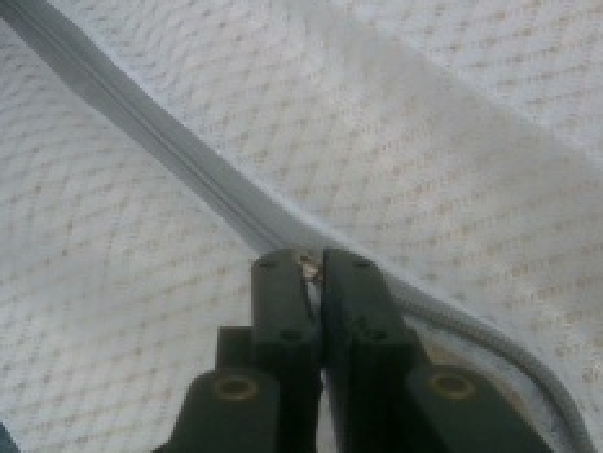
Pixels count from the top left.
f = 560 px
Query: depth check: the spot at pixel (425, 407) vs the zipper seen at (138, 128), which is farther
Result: The zipper seen at (138, 128)
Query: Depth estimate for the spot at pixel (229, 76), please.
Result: Approx. 0.16 meters
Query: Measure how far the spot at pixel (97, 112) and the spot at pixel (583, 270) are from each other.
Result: Approx. 0.14 meters
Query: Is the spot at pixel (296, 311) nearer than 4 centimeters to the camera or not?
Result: Nope
